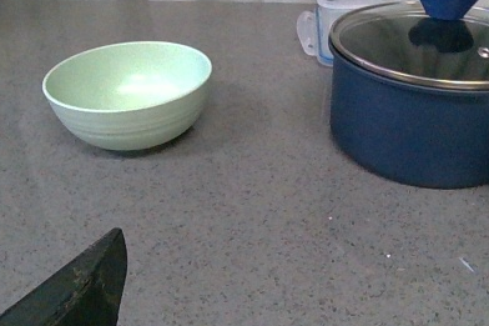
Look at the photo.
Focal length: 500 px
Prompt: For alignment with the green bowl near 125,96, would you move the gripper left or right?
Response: left

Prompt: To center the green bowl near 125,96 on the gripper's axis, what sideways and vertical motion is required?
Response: left 15.4 centimeters / down 13.5 centimeters

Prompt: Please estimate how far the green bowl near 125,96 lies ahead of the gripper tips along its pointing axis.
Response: ~34.1 centimeters

